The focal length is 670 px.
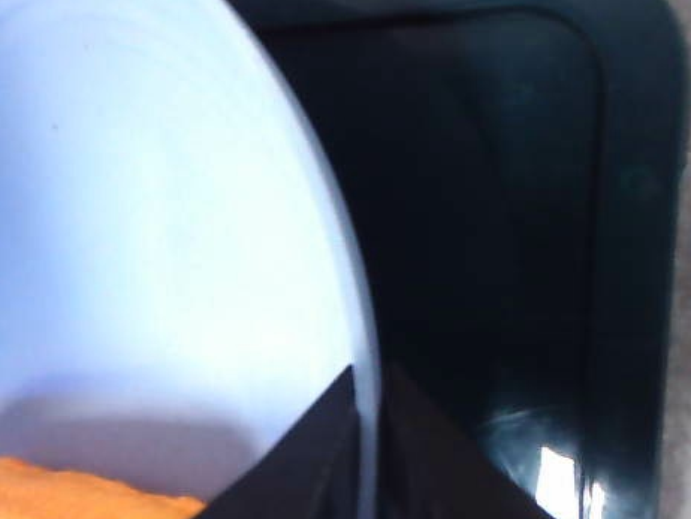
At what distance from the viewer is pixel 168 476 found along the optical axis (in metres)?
0.162

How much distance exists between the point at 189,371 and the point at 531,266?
8.1 cm

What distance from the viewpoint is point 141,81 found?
0.479 ft

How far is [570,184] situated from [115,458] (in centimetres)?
12.6

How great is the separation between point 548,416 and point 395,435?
45 millimetres

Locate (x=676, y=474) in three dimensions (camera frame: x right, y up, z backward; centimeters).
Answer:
(5.9, -3.8, -12.0)

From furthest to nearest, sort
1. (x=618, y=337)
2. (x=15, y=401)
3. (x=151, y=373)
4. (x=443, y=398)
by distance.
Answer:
1. (x=15, y=401)
2. (x=151, y=373)
3. (x=443, y=398)
4. (x=618, y=337)

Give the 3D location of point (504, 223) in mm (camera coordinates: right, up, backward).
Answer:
(31, 7, -128)

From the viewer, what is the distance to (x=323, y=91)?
146mm

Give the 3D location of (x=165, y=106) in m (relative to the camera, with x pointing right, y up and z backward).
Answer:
(-0.039, 0.033, -0.145)

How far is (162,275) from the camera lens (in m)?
0.158

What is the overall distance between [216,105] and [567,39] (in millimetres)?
68

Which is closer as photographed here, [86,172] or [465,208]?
[465,208]

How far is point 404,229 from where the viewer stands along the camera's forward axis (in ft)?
0.459

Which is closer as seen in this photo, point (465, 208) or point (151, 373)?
point (465, 208)

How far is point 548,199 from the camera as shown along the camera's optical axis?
123 mm

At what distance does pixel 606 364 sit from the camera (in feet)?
0.388

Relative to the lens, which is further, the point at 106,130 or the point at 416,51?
the point at 106,130

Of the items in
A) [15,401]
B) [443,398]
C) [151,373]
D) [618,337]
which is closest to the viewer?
[618,337]

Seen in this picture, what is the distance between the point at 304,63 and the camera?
14.7cm

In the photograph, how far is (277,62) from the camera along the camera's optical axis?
0.496 feet

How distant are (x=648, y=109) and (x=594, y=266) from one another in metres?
0.028

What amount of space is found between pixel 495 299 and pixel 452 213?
0.75 inches
